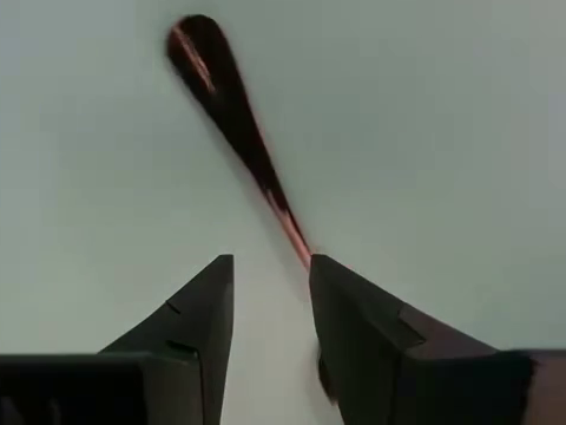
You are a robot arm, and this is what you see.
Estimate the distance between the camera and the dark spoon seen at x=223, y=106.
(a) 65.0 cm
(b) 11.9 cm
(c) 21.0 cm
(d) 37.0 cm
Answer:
b
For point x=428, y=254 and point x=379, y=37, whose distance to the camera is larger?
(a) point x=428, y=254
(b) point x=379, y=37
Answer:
a
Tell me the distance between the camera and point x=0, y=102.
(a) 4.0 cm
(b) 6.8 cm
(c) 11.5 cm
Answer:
c
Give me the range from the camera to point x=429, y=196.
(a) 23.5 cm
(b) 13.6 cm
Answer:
b
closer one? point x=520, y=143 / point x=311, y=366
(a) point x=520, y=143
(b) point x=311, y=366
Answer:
a
